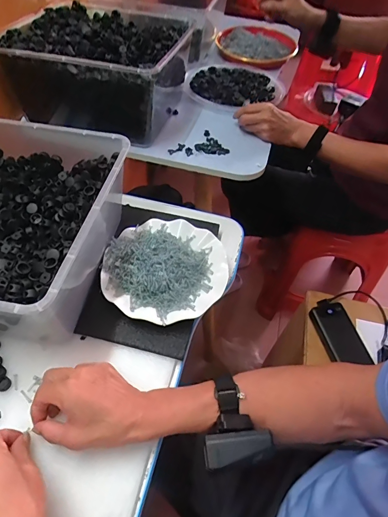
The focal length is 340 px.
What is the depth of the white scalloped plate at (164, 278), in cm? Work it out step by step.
Endpoints: (100, 272), (229, 272)
Real size ≈ 19.2 cm
Size in pixels = 229 − 100 = 129 px
Distance = focal length × real size / size in pixels = 340 × 19.2 / 129 = 50.6 cm
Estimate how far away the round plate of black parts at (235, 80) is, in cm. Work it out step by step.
Endpoints: (184, 80), (283, 97)
Real size ≈ 24.3 cm
Size in pixels = √((283 − 184)² + (97 − 80)²) = 100 px
Distance = focal length × real size / size in pixels = 340 × 24.3 / 100 = 82.6 cm
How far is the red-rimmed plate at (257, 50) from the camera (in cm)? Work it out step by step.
Endpoints: (216, 37), (295, 55)
Real size ≈ 23.2 cm
Size in pixels = √((295 − 216)² + (55 − 37)²) = 81 px
Distance = focal length × real size / size in pixels = 340 × 23.2 / 81 = 97.4 cm
